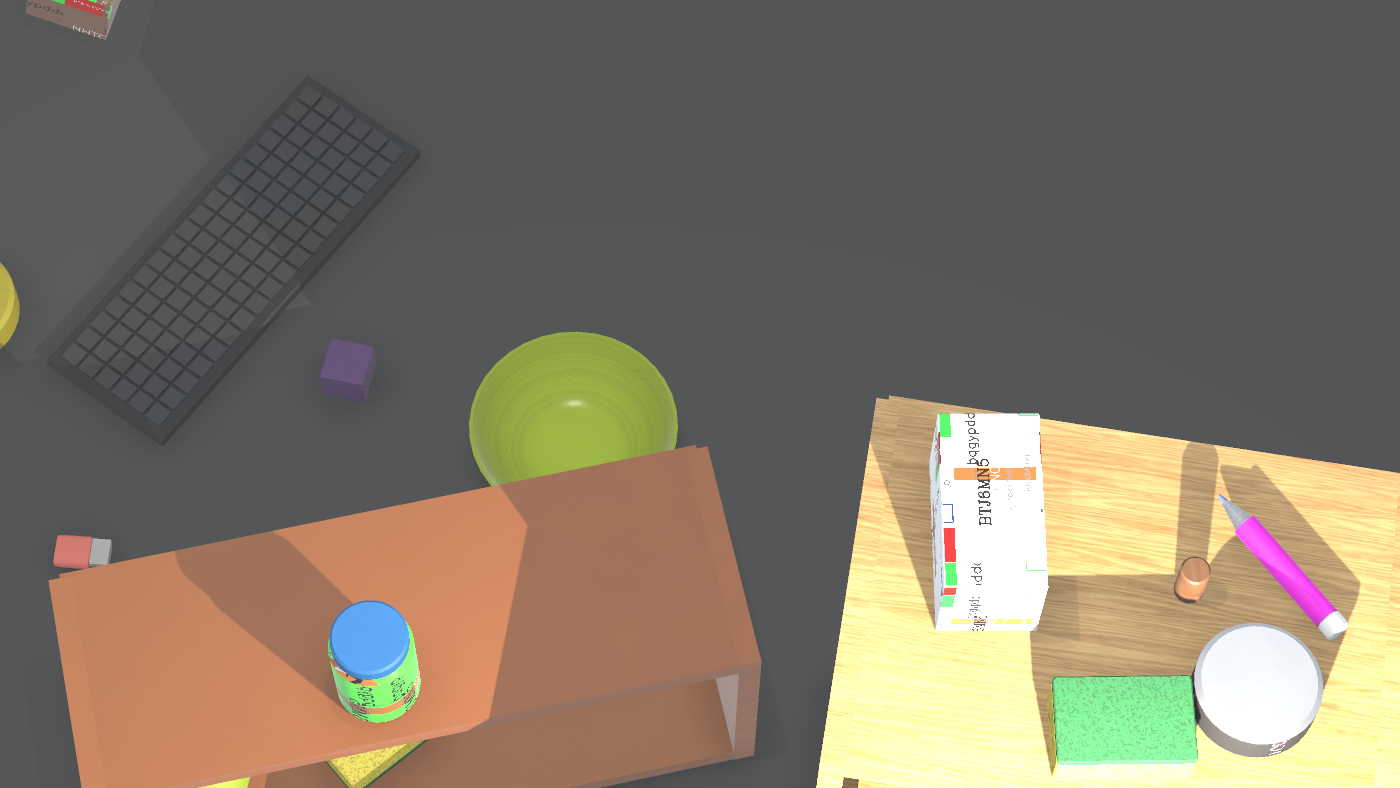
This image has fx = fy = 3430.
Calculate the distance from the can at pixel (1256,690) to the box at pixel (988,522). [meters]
Around 0.2 m, point to point.
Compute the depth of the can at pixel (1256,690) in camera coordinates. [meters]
The depth is 2.3 m.
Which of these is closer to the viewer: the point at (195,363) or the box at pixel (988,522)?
The box at pixel (988,522) is closer to the camera.
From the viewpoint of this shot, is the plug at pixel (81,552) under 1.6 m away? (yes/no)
no
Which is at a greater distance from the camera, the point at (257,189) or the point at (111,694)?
The point at (257,189) is the more distant one.
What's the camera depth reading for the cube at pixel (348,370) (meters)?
Its depth is about 3.0 m.
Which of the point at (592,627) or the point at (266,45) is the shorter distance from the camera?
Pretty sure it's the point at (592,627).
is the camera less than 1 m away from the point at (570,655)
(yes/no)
no
